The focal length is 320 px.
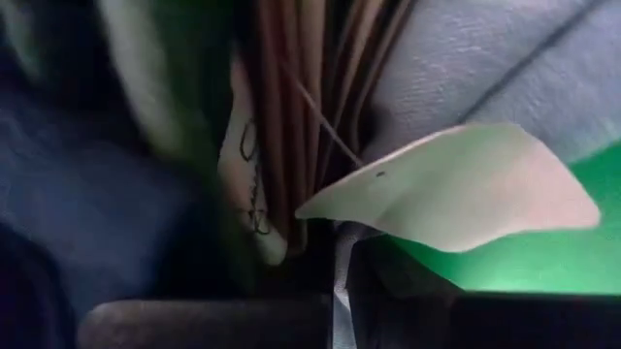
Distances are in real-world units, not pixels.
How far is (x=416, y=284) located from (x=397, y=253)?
0.038 feet

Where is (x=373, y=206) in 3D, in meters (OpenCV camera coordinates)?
(0.020, 0.010, 0.097)

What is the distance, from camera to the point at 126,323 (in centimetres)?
3.5

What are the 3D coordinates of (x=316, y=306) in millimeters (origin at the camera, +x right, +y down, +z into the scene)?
(1, 14, 34)

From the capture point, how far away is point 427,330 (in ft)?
0.156

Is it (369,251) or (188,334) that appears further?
(369,251)

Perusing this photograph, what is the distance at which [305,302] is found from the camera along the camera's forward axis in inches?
1.34

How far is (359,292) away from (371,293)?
0.011 m

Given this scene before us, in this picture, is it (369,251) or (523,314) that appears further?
(369,251)

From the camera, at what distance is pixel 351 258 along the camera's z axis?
92 mm

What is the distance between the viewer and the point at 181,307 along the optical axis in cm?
3.4

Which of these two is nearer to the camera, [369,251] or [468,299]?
[468,299]

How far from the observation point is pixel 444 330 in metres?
0.043

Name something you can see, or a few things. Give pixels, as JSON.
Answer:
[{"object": "jeans", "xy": [485, 58]}, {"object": "white tag", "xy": [456, 184]}, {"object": "beige folds", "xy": [301, 126]}]

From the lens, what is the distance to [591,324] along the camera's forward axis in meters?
0.034

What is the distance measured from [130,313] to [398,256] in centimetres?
5.3

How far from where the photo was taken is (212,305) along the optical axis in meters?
0.034
